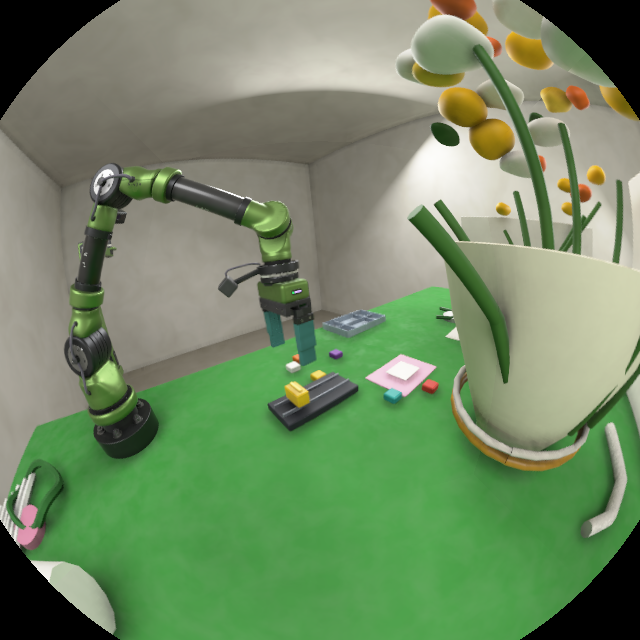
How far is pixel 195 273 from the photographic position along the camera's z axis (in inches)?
97.10

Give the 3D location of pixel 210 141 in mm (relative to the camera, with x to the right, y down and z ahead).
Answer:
(-1193, -1946, 1734)

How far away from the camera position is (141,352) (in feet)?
7.145

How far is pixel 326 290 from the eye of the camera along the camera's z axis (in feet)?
11.794

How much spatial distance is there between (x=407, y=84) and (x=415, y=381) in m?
2.145

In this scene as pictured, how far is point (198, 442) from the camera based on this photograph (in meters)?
0.357

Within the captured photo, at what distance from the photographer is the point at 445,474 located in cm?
25.2

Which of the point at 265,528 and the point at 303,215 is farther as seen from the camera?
the point at 303,215

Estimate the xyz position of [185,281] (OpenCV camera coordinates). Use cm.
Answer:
(-163.6, -46.8, 240.7)

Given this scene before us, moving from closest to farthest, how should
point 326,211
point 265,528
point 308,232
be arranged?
point 265,528 < point 326,211 < point 308,232

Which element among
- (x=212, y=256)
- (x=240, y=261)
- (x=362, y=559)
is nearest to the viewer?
(x=362, y=559)

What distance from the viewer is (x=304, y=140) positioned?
7.103ft

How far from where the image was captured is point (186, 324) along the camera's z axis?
98.94 inches

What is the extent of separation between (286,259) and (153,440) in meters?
0.463

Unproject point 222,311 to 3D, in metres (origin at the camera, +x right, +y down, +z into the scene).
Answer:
(-1.276, -0.111, 2.790)

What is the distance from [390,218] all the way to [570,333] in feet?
8.424

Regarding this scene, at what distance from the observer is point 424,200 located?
75.53 inches

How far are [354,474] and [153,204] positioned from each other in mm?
3034

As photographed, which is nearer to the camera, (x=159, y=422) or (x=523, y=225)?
(x=523, y=225)

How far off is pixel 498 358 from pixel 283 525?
328 millimetres

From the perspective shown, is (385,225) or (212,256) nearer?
(385,225)

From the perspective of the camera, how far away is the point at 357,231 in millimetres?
2752

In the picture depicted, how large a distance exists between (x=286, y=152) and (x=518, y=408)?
3370mm
